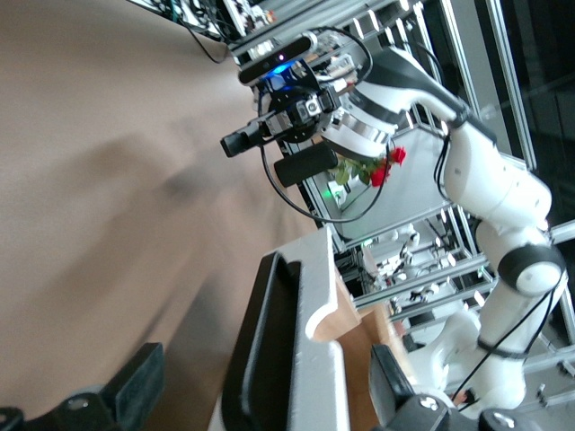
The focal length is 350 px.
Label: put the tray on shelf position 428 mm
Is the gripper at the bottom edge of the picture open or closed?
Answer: Open
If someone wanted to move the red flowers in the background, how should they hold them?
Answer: Gently, by the stems
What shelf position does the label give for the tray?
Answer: The label gives a shelf position of 428 mm.
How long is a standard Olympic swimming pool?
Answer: An Olympic swimming pool is 50 metres long.
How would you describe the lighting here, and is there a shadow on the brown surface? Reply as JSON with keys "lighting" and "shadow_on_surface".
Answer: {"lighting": "bright indoor light", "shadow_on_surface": true}
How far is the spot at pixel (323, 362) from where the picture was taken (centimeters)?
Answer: 15.5 centimetres
